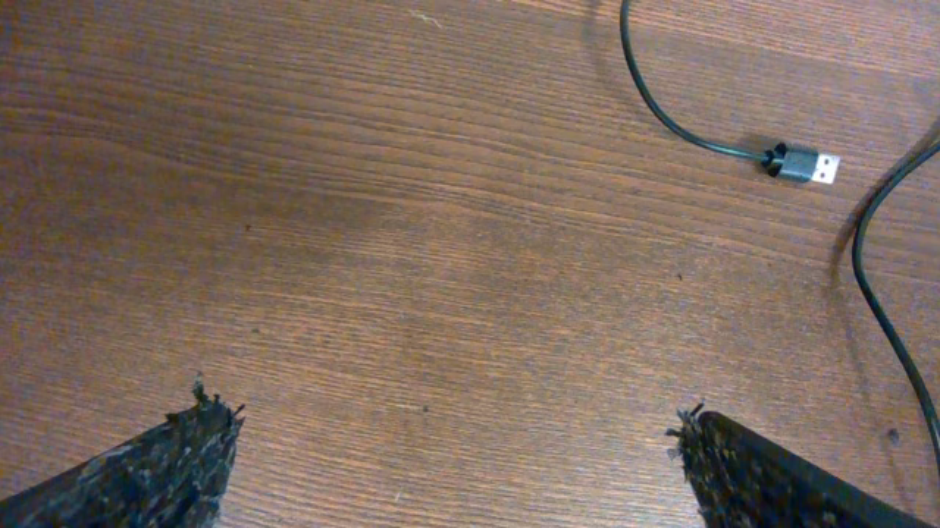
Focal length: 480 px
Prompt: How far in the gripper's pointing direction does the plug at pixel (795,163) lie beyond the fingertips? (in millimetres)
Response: 137

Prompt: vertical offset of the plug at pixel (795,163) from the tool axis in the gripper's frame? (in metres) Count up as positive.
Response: 0.021

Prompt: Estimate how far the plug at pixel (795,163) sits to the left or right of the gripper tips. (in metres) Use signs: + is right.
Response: 0.144

